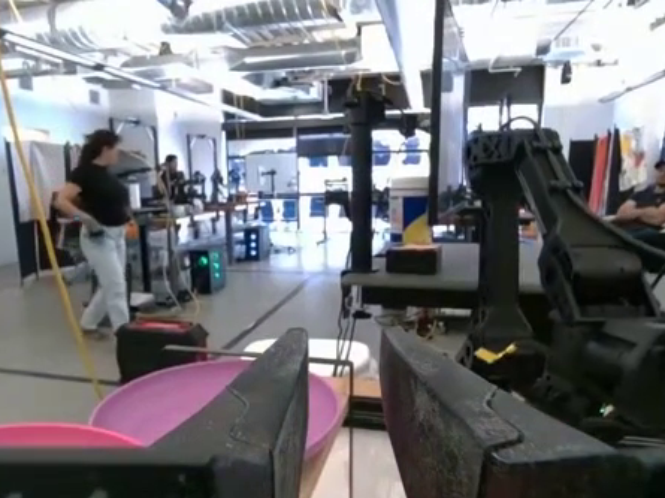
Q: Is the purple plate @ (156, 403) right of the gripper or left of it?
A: Left
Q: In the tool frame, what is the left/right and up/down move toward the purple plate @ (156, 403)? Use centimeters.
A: Left: 12.5 centimeters; down: 17.0 centimeters
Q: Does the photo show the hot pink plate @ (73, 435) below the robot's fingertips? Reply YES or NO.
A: YES
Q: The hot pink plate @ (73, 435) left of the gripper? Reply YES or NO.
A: YES
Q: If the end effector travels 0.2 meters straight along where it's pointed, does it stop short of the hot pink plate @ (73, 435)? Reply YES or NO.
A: NO
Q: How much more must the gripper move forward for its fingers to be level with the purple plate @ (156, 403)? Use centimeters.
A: 22.5 centimeters
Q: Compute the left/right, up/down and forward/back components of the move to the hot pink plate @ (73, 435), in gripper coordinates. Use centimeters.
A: Left: 15.0 centimeters; down: 13.8 centimeters; forward: 14.6 centimeters
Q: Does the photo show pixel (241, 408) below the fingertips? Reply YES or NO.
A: YES
